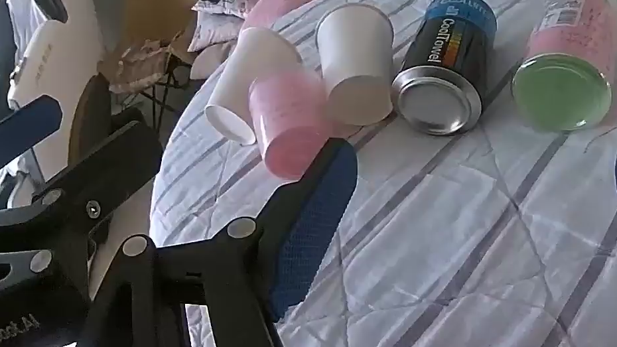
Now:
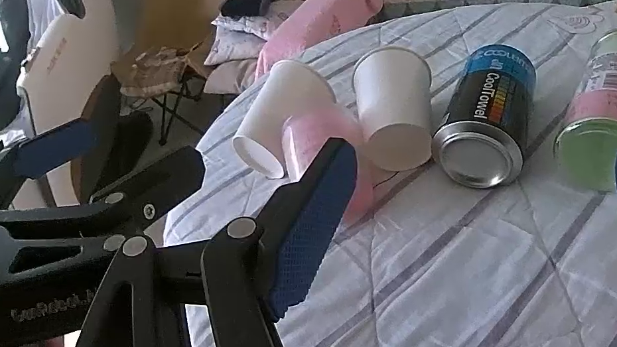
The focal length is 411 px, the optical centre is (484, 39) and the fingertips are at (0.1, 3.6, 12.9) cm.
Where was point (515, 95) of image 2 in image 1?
[472, 40]
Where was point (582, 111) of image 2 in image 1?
[537, 48]
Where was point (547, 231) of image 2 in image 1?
[508, 174]
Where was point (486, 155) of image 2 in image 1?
[443, 99]
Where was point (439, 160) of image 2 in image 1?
[399, 110]
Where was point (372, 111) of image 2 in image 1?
[333, 67]
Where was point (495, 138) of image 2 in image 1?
[451, 81]
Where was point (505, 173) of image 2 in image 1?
[464, 118]
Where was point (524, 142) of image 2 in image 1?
[484, 87]
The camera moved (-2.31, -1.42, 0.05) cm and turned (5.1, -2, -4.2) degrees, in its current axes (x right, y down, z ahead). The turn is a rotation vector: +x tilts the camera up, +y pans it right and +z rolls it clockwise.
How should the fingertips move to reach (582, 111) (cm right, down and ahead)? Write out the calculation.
Match in image 1: (537, 48)
Lens distortion: too large to triangulate
Depth by eye ≈ 25.4 cm
Right of the camera ≈ 6.3 cm
Down from the camera ≈ 4.6 cm
From the fingertips = (right, down, depth) − fingertips = (6.3, 4.6, 25.4) − (0.1, 3.6, 12.9) = (6.2, 1.0, 12.5) cm
Is that point where the fingertips would close? no
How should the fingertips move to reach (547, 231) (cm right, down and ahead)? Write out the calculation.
Match in image 1: (508, 174)
Lens distortion: too large to triangulate
Depth by eye ≈ 23.7 cm
Right of the camera ≈ 4.0 cm
Down from the camera ≈ 12.2 cm
From the fingertips = (right, down, depth) − fingertips = (4.0, 12.2, 23.7) − (0.1, 3.6, 12.9) = (3.9, 8.6, 10.8) cm
Is that point where the fingertips would close? no
